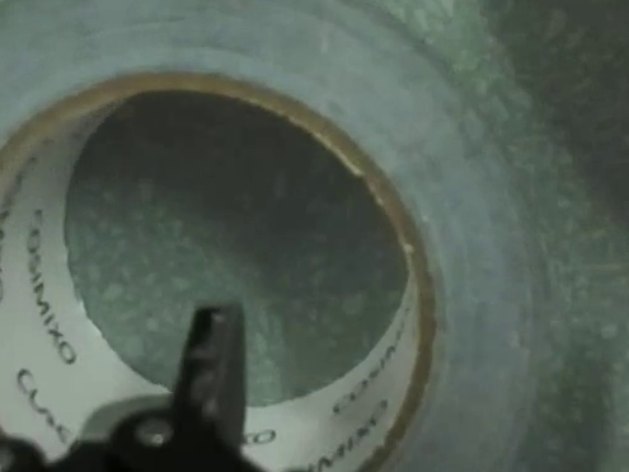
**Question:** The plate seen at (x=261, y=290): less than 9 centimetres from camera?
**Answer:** not in this picture

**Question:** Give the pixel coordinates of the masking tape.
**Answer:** (x=201, y=27)

